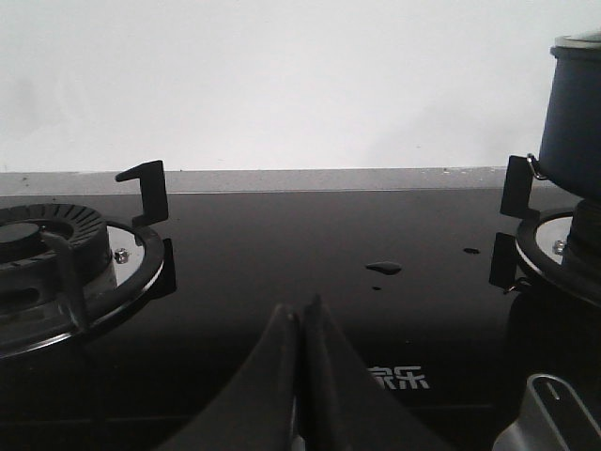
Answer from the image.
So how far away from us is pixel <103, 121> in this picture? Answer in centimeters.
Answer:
About 53.0cm from the camera.
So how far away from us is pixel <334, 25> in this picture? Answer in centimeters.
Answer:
About 50.9cm from the camera.
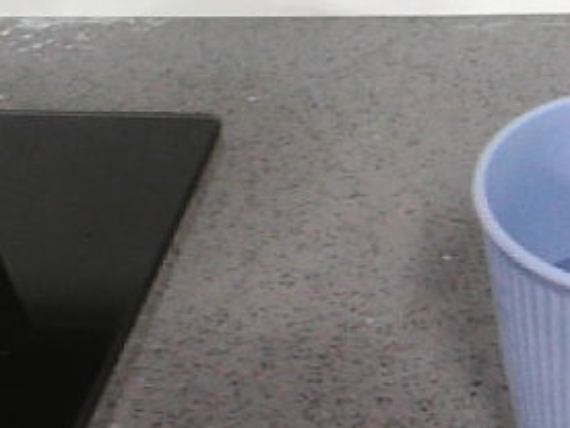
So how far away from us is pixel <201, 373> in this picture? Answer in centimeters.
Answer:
About 36.1cm from the camera.
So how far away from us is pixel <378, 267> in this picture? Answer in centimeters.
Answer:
About 39.0cm from the camera.
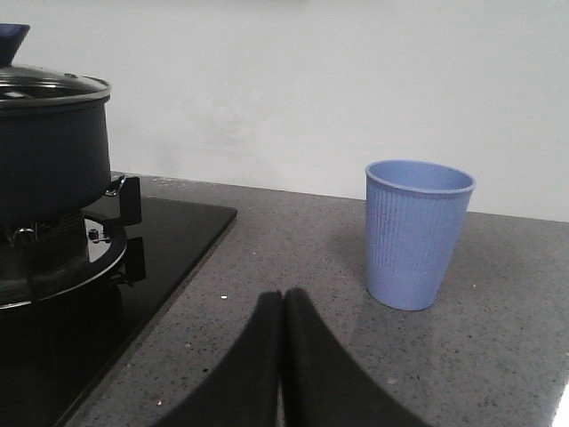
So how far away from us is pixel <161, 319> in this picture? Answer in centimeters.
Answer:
About 32.5cm from the camera.
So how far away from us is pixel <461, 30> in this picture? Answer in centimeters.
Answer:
About 50.3cm from the camera.
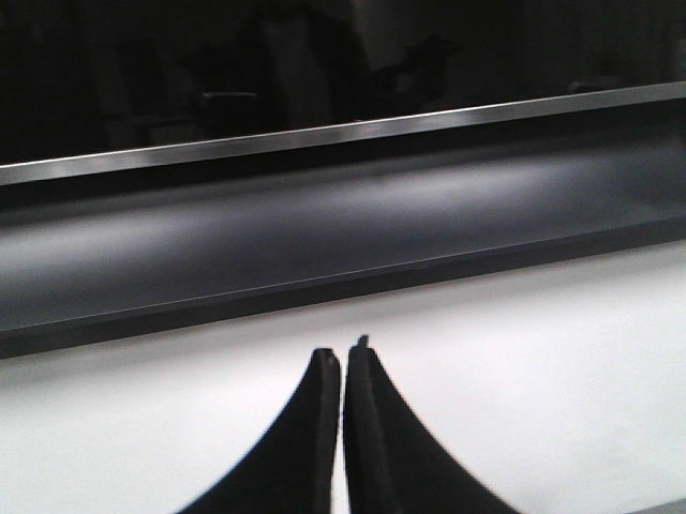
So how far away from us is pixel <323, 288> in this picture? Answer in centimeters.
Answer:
About 39.9cm from the camera.
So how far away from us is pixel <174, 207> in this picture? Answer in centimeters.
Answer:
About 39.3cm from the camera.
